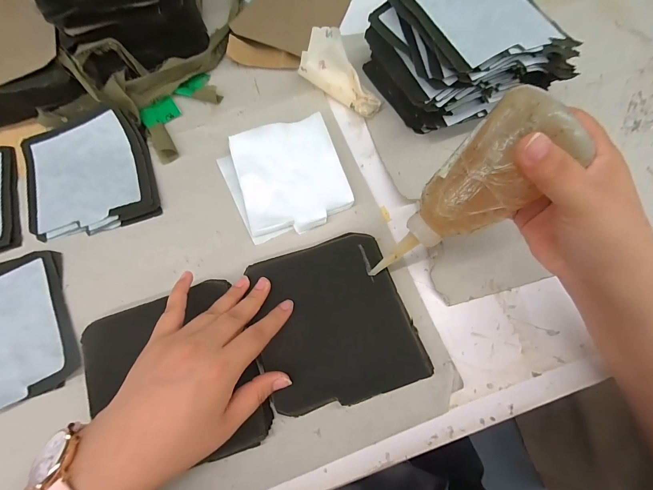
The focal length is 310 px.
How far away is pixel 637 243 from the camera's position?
0.581 ft

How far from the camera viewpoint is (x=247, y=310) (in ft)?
0.84

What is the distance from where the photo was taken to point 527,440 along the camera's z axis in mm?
843

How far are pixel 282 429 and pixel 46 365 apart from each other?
0.698 feet

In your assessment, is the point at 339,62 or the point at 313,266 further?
the point at 339,62

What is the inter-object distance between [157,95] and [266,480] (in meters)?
0.42

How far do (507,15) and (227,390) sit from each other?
1.316 feet

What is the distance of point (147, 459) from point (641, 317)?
1.033ft

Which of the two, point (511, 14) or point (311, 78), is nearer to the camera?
point (511, 14)

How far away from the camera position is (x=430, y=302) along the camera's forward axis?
286mm

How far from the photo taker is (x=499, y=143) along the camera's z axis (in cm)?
19.1

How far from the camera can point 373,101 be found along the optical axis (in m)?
0.35

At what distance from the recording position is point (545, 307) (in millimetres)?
280

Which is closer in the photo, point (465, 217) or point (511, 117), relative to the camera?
point (511, 117)

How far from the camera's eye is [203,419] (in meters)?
0.20

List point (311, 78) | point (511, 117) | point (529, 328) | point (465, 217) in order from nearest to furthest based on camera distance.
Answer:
1. point (511, 117)
2. point (465, 217)
3. point (529, 328)
4. point (311, 78)

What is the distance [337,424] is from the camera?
252mm

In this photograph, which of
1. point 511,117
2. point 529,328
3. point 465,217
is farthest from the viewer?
point 529,328

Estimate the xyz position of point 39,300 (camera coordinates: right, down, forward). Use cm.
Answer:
(-27.1, 5.2, 29.0)

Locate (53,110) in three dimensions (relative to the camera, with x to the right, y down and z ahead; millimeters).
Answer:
(-306, -151, 345)

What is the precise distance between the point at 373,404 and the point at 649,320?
0.639ft

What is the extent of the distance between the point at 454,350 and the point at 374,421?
9.1cm

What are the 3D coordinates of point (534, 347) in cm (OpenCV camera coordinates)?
(18.2, 9.0, 26.9)
